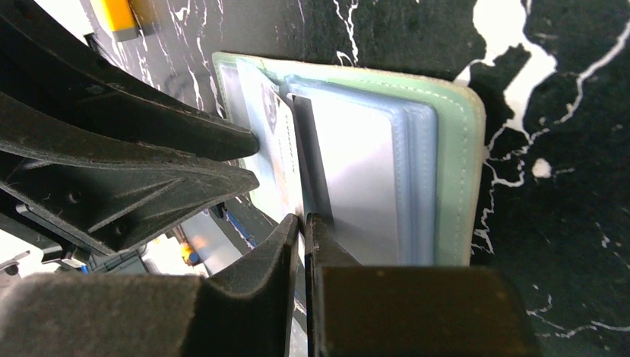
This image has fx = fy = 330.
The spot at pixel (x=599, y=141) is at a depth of 6 cm.
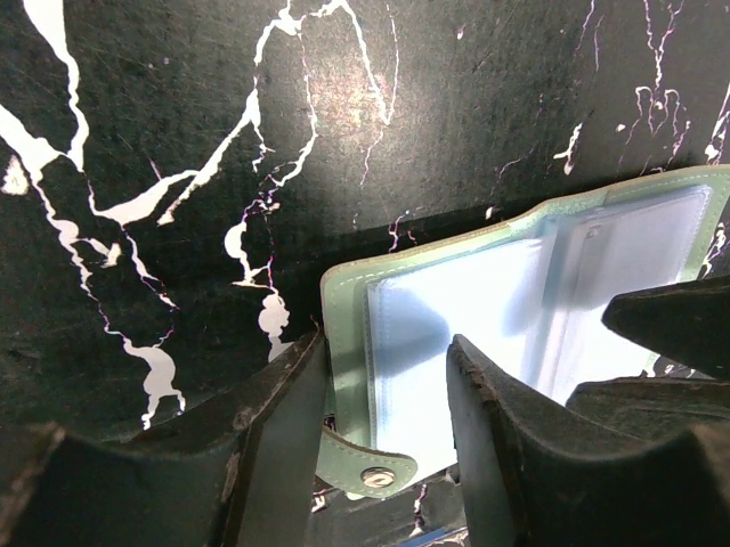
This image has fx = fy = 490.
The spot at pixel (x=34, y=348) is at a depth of 12 cm.
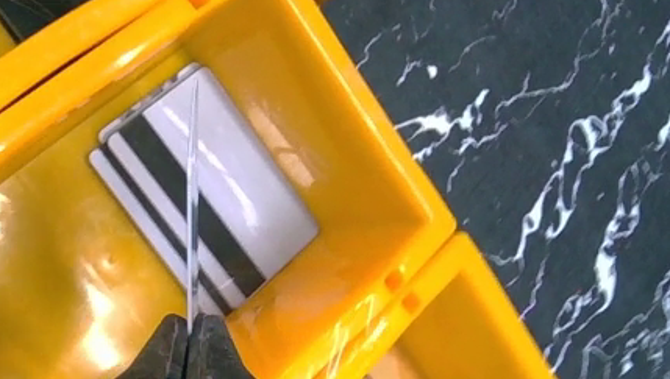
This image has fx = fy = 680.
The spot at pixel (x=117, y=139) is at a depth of 25 cm.
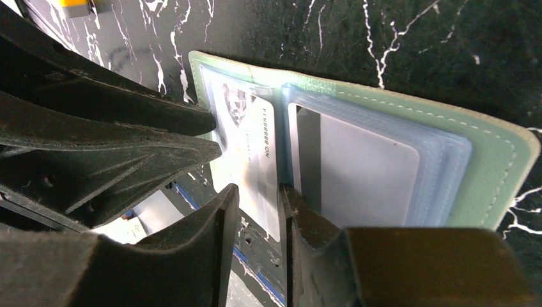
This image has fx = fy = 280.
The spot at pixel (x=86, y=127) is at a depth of 11 cm.
